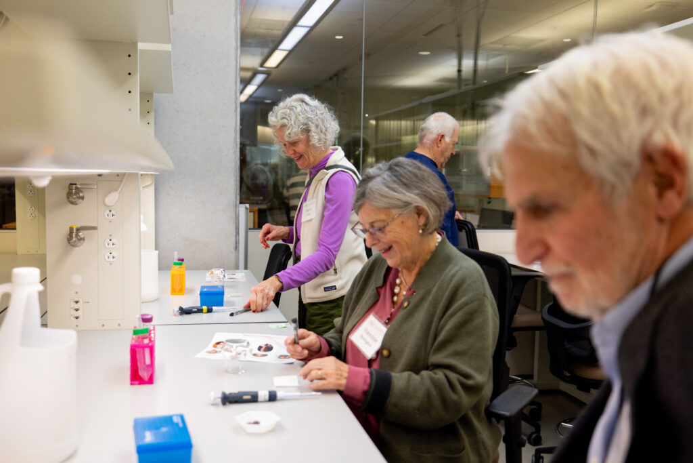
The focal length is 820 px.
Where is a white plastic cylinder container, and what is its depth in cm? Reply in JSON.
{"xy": [149, 275], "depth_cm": 272.4}
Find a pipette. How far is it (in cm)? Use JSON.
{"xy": [256, 396], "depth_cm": 178.9}
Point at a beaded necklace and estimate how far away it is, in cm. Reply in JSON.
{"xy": [399, 288], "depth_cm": 202.3}
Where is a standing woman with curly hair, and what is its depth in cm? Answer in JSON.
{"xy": [315, 216], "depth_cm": 263.5}
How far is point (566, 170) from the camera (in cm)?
109.0
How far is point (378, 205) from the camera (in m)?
1.967
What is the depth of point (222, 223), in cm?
362.6
